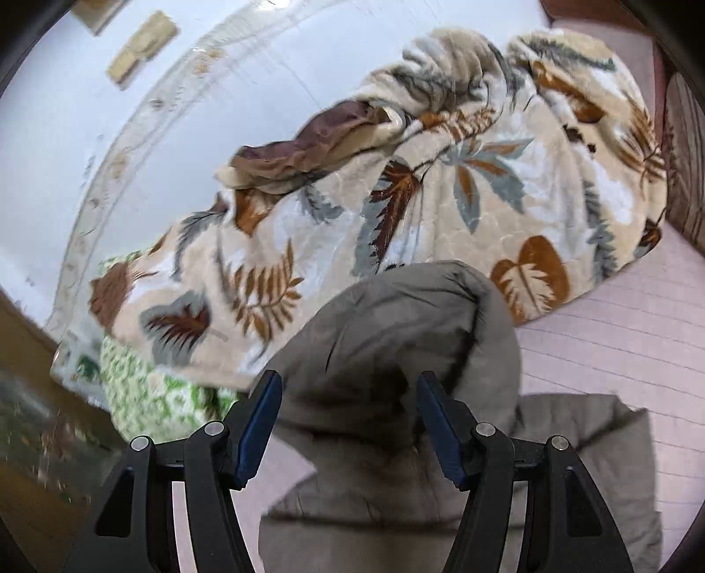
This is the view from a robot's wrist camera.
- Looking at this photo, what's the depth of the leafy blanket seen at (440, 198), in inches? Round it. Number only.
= 11
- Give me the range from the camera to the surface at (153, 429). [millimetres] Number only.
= 395
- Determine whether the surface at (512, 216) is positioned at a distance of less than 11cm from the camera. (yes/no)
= no
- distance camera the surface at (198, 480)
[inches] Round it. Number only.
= 2
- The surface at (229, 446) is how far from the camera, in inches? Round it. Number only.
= 3
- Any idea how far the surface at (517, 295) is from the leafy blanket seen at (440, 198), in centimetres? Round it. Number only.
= 15
